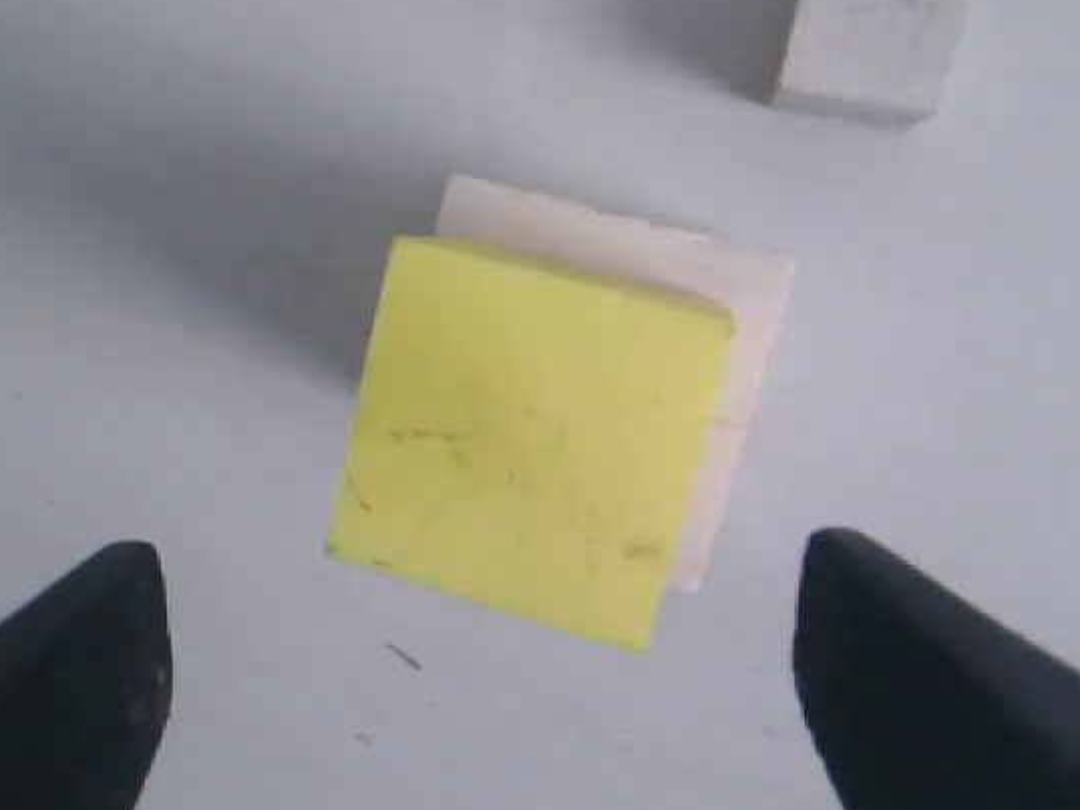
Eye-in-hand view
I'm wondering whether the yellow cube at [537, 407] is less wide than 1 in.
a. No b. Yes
a
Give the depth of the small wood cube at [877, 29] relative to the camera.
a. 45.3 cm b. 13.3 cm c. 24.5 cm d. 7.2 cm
c
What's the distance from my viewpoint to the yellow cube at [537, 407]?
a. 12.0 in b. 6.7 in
b
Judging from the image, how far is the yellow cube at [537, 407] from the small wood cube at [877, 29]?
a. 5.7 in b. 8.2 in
a
